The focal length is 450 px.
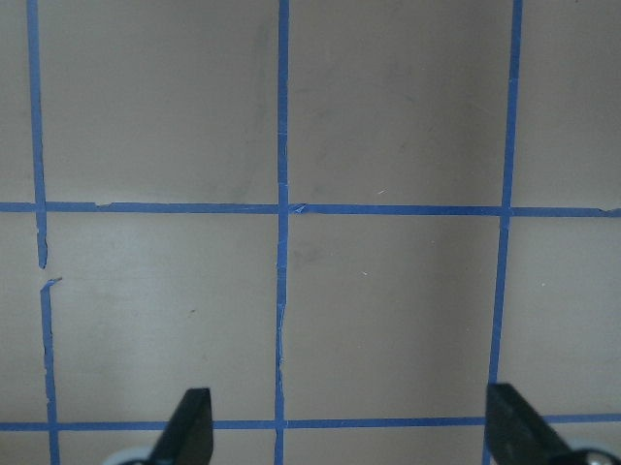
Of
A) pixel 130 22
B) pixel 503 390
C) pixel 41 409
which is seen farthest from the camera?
pixel 41 409

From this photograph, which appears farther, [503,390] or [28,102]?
[28,102]

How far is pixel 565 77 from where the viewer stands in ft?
1.52

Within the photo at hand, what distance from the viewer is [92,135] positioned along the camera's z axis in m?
0.45

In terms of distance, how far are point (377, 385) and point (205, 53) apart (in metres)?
0.39

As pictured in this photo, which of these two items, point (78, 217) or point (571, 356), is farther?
point (571, 356)

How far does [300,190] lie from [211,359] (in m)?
0.20

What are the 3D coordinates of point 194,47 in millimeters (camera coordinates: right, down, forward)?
(-115, -183, 441)

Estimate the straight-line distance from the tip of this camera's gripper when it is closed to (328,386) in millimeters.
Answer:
350

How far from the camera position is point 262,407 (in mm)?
492

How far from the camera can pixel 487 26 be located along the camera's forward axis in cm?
45.4

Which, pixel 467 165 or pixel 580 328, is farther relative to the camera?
pixel 580 328

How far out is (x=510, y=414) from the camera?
5.01 inches

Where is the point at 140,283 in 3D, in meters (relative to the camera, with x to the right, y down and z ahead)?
(-0.178, 0.051, 0.467)

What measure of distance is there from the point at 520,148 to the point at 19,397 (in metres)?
0.59

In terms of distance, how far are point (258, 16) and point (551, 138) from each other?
12.82 inches

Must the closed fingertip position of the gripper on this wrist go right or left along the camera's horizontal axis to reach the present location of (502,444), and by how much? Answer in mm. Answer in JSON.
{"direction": "right", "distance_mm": 44}

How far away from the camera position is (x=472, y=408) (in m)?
0.51

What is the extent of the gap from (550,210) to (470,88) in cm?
15.7

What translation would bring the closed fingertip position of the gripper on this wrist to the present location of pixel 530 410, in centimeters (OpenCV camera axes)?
(4.9, -0.8, -3.5)

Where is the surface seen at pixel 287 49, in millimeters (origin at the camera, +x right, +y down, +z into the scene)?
(-24, -183, 446)

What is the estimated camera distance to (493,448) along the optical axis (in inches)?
5.50

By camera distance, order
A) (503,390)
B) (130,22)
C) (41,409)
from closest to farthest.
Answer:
(503,390), (130,22), (41,409)

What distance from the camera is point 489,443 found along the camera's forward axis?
0.473 feet

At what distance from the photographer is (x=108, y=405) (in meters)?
0.48

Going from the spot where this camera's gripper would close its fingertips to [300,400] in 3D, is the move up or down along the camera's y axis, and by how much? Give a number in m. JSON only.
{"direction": "down", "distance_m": 0.125}

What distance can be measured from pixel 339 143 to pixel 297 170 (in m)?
0.05
